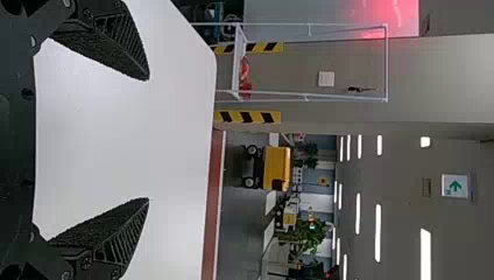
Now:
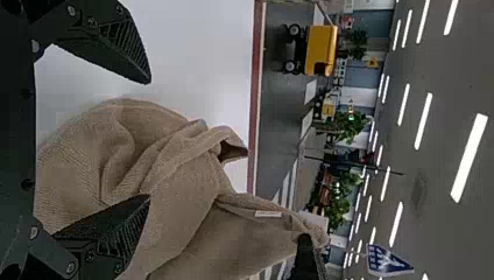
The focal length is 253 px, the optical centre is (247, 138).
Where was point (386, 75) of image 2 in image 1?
[338, 182]
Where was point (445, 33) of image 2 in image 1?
[378, 153]
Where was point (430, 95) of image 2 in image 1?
[379, 206]
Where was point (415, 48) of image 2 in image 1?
[358, 162]
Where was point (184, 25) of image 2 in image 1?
[135, 266]
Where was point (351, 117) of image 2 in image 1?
[312, 225]
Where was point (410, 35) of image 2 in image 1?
[352, 151]
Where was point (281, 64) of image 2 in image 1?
[241, 180]
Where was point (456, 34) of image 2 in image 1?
[386, 156]
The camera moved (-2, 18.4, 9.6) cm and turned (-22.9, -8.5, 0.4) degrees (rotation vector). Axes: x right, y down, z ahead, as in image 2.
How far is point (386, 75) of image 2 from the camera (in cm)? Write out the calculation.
In image 1: (338, 182)
Lens distortion: small
Corrected for the turn = (338, 182) rotated by (22.9, 8.5, -0.4) degrees = (385, 78)
Shift in y = 78 − 75 = 3 px, too small to triangulate
Depth ≈ 1183.3 cm
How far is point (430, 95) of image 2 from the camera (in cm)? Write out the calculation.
In image 1: (379, 206)
Lens distortion: small
Corrected for the turn = (379, 206) rotated by (22.9, 8.5, -0.4) degrees = (427, 103)
Shift in y = 103 − 95 = 8 px, too small to triangulate
Depth ≈ 534.1 cm
